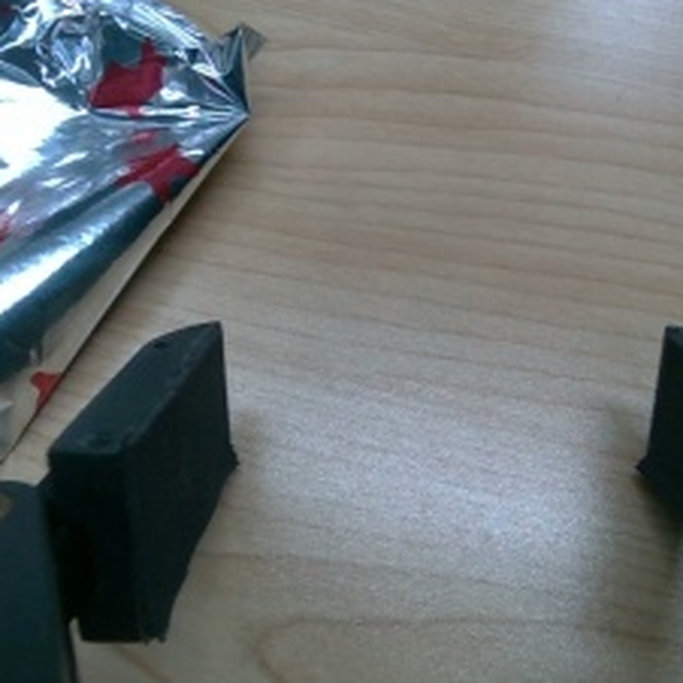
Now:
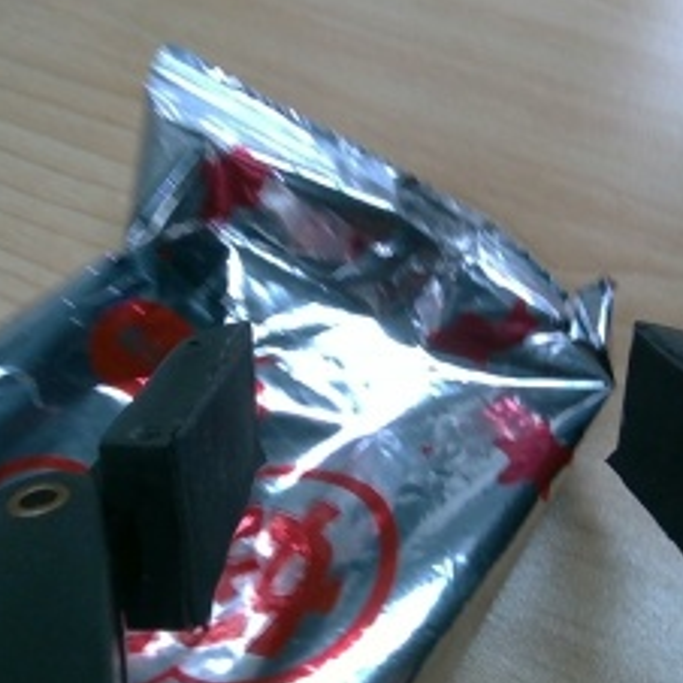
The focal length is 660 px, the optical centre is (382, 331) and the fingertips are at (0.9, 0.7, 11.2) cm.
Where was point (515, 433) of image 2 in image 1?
[148, 155]
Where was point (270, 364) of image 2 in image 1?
out of view
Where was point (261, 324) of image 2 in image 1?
out of view
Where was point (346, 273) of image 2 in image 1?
[5, 43]
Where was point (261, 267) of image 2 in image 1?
out of view
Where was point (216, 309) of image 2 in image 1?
out of view
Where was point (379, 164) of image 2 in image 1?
out of view
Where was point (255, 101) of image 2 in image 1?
out of view
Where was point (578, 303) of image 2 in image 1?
[215, 44]
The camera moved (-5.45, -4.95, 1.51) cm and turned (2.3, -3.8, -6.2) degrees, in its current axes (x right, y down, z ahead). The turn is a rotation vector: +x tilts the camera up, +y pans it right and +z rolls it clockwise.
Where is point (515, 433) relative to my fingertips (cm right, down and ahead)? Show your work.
Match in image 1: (148, 155)
Lens distortion: small
Corrected for the turn = (148, 155) rotated by (-2.3, 3.8, 6.2) degrees = (216, 165)
Parallax in x = 216 - 515 = -299 px
Pixels from centre = 216 - 382 = -166 px
Depth = (focal length * move right - pixels from centre * move ahead) / parallax = (660 * (-5.45) - (-166) * 1.51) / (-299) = (-3597 - (-250.66)) / (-299) = -3346.34 / (-299) = 11.2 cm
Right of the camera = (x - centre x) * depth / focal length = (515 - 382) * 11.2 / 660 = 2.3 cm
Down from the camera = (y - centre y) * depth / focal length = (433 - 331) * 11.2 / 660 = 1.7 cm
Offset = (right, down, depth) - fingertips = (2.3, 1.7, 11.2) - (0.9, 0.7, 11.2) = (1.4, 1.0, 0.0) cm
Between the fingers? maybe
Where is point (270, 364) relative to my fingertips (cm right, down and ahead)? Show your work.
Match in image 1: out of view, so can't triangulate
Depth by eye: about 11.9 cm
Right of the camera = (x - centre x) * depth / focal length = (270 - 382) * 11.9 / 660 = -2.0 cm
Down from the camera = (y - centre y) * depth / focal length = (364 - 331) * 11.9 / 660 = 0.6 cm
Offset = (right, down, depth) - fingertips = (-2.0, 0.6, 11.9) - (0.9, 0.7, 11.2) = (-2.9, -0.1, 0.7) cm
Between the fingers? maybe
